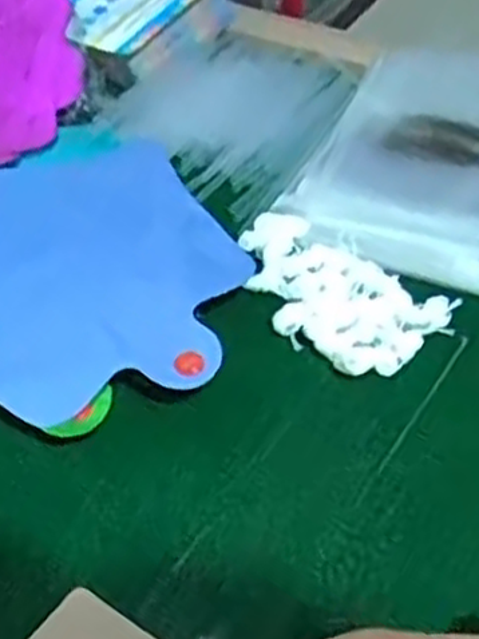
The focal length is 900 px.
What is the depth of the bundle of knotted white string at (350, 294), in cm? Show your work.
Edge pixels: (246, 229), (451, 335)
True size: about 13.1 cm
Size in pixels = sqrt((451 - 246)^2 + (335 - 229)^2) = 231 px
Depth = focal length * true size / size in pixels = 900 * 13.1 / 231 = 51.0 cm
